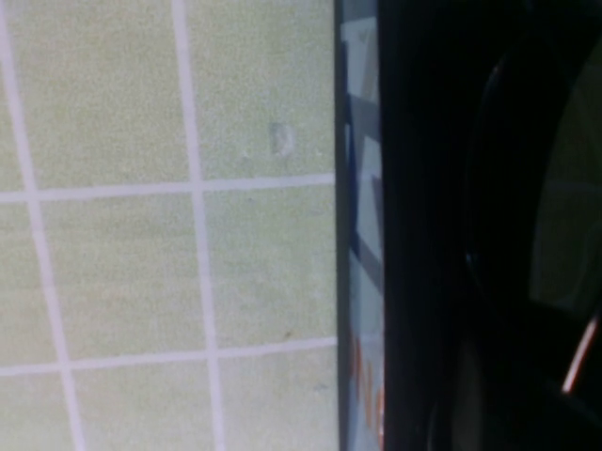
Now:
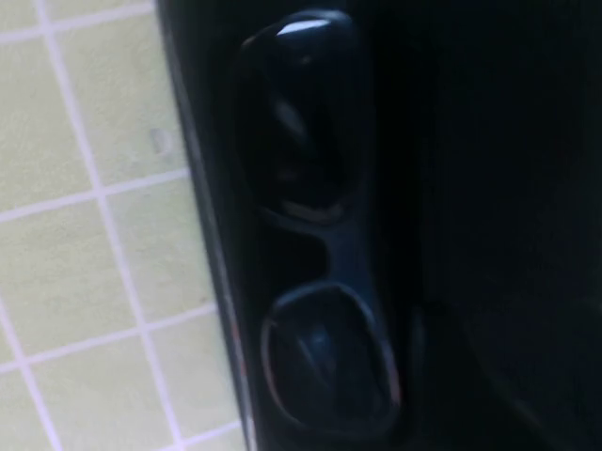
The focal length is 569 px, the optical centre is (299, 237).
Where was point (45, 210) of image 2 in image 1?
[129, 196]
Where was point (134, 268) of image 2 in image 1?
[216, 282]
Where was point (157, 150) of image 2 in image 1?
[275, 148]
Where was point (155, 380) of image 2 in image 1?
[212, 415]
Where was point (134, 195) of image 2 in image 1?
[236, 197]
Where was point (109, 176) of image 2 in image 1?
[212, 169]
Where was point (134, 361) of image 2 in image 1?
[192, 389]
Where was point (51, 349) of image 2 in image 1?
[102, 358]
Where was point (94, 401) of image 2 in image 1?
[138, 426]
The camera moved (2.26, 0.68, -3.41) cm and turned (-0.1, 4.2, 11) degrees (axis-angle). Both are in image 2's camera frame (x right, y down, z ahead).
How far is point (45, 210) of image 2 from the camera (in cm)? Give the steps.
Match in image 1: (129, 196)
Lens distortion: small
Without the rotation = (129, 196) rotated by (0.1, -4.2, -11) degrees = (78, 232)
Shift in x = 78 - 45 = 33 px
Pixels from centre = 78 - 299 = -221 px
Depth = (focal length * move right - pixels from centre * move ahead) / shift = (569 * 2.26 - (-221) * (-3.41)) / 33 = (1285.94 - 753.61) / 33 = 532.33 / 33 = 16.1 cm
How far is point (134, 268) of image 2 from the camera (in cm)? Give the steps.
Match in image 1: (216, 282)
Lens distortion: small
Without the rotation = (216, 282) rotated by (0.1, -4.2, -11) degrees = (183, 301)
Shift in x = 183 - 134 = 49 px
Pixels from centre = 183 - 299 = -116 px
Depth = (focal length * move right - pixels from centre * move ahead) / shift = (569 * 2.26 - (-116) * (-3.41)) / 49 = (1285.94 - 395.56) / 49 = 890.38 / 49 = 18.2 cm
